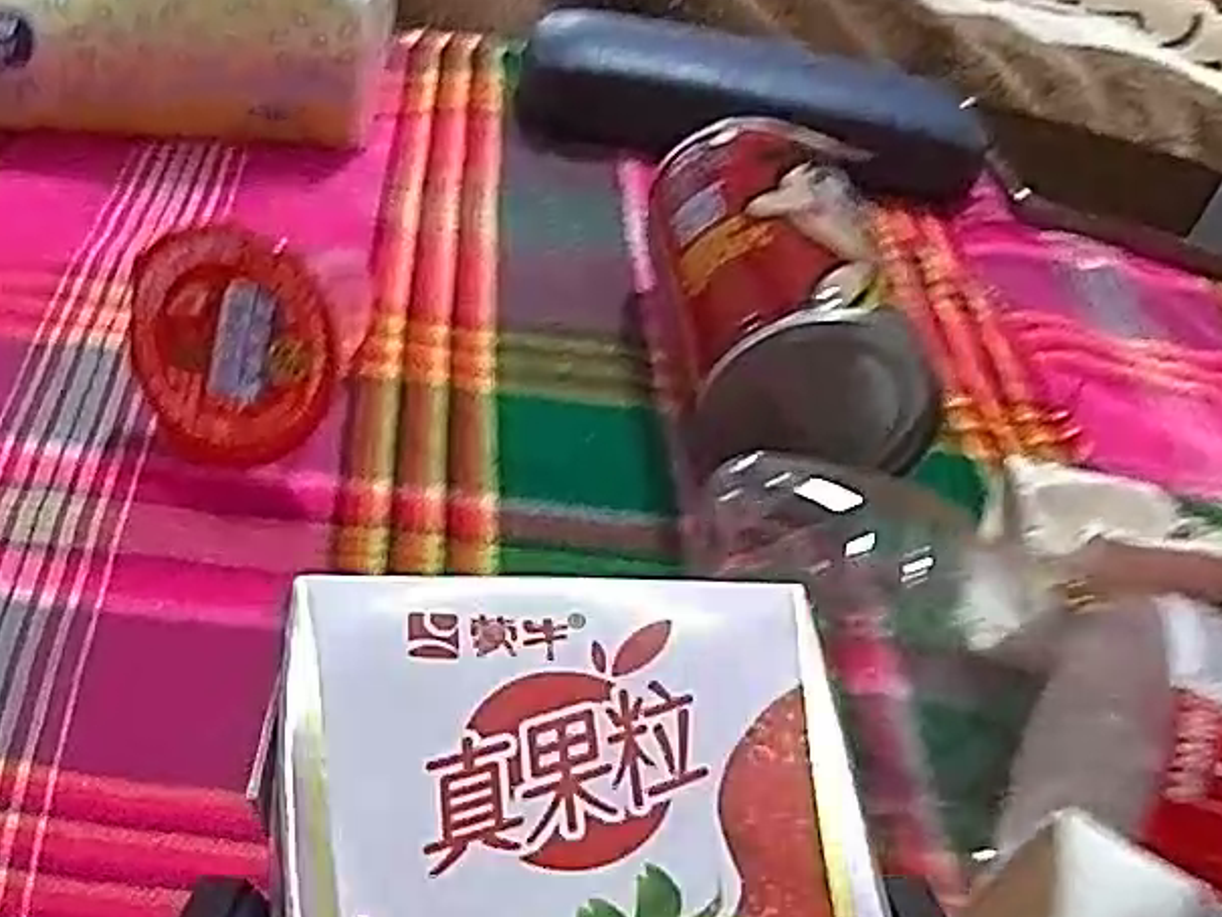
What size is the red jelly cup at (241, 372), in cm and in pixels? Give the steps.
Real size ≈ 4.6 cm
Opposite edges: (199, 227), (268, 464)
Size in pixels = √((268 - 199)² + (464 - 227)²) = 247 px
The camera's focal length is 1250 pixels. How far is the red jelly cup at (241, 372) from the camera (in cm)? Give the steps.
Depth = focal length · real size / size in pixels = 1250 · 4.6 / 247 = 23.3 cm
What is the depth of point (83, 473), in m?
0.224
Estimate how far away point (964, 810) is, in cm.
20.4
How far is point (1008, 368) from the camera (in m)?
0.305
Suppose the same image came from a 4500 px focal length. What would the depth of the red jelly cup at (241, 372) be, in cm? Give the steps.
Depth = focal length · real size / size in pixels = 4500 · 4.6 / 247 = 83.8 cm
